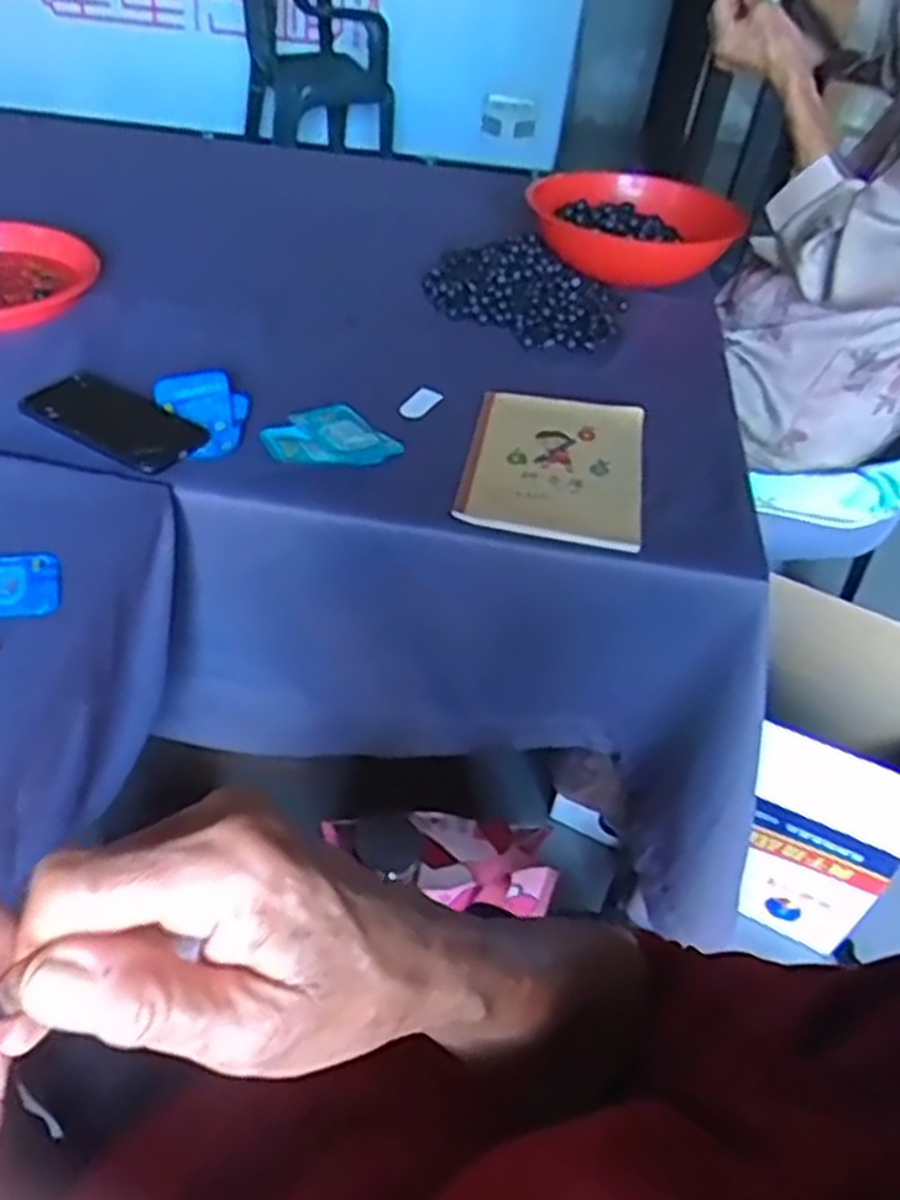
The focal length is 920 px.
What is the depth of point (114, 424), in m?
0.762
